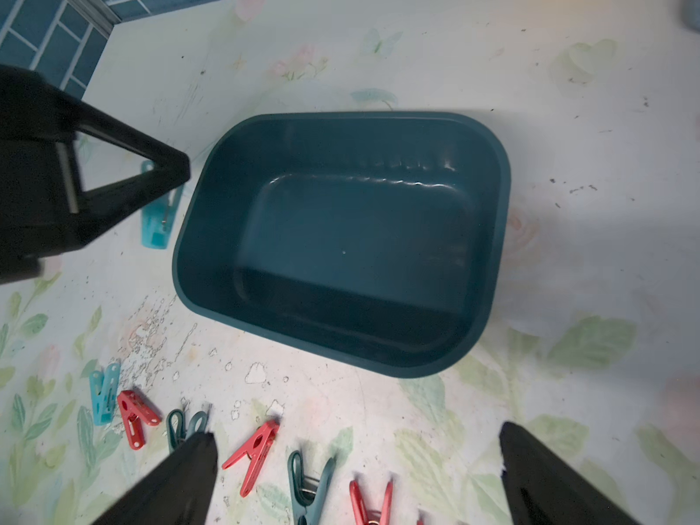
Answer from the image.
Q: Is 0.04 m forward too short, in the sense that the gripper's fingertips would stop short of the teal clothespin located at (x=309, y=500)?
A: Yes.
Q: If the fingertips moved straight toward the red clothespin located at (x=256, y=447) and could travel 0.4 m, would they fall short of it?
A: No.
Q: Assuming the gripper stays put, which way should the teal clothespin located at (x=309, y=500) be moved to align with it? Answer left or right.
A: Right.
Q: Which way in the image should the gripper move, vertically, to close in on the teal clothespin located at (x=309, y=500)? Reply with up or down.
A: Down.
